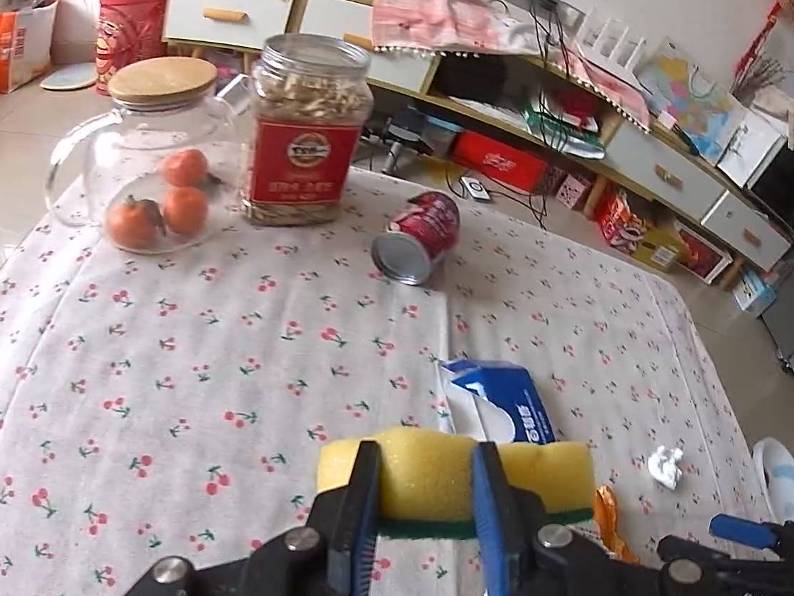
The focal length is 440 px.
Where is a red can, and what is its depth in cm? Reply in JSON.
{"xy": [422, 234], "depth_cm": 32.6}
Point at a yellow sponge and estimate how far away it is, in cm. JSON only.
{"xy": [426, 468], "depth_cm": 10.5}
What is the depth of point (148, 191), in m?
0.26
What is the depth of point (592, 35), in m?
1.03
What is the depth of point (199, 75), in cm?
23.4
